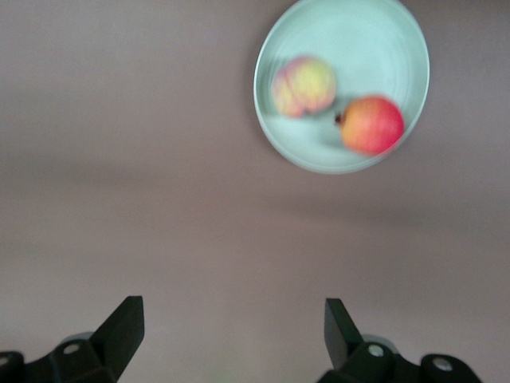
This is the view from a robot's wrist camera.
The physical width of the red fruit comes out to 7.3cm.
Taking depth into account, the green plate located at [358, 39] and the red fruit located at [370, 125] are 12.7cm apart.
